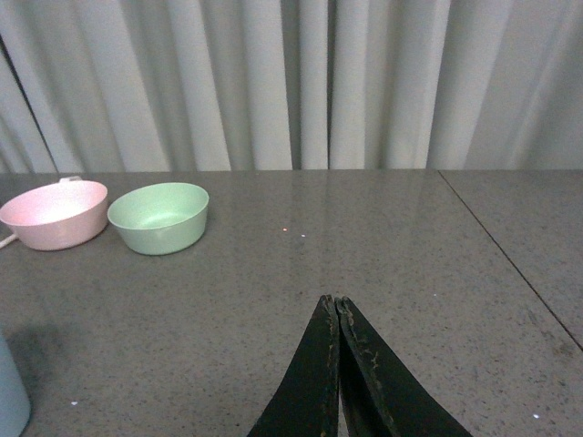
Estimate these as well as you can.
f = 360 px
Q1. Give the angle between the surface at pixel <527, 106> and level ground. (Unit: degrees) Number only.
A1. 86

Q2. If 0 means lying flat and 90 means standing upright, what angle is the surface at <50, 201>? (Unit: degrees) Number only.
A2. 59

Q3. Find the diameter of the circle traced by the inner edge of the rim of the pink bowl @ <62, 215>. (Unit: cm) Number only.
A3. 11.1

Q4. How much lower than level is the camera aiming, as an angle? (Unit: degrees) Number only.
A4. 31

